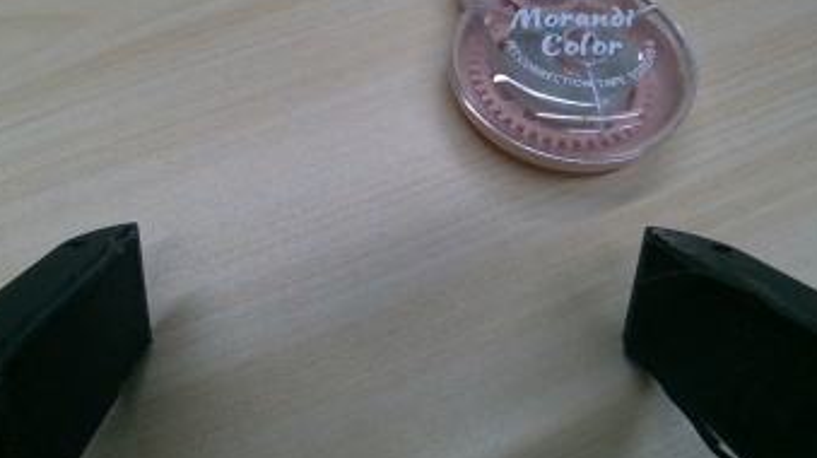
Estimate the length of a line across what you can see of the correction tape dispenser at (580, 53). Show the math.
True size ~ 5.3 cm
Edge pixels: (454, 53), (688, 53)
Size in pixels = 688 - 454 = 234 px
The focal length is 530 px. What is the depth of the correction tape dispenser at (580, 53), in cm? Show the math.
Depth = focal length * true size / size in pixels = 530 * 5.3 / 234 = 12.0 cm
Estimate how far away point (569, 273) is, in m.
0.105
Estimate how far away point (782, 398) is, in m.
0.064
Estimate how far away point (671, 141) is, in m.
0.119
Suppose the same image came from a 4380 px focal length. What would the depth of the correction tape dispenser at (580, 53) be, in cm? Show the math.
Depth = focal length * true size / size in pixels = 4380 * 5.3 / 234 = 99.2 cm
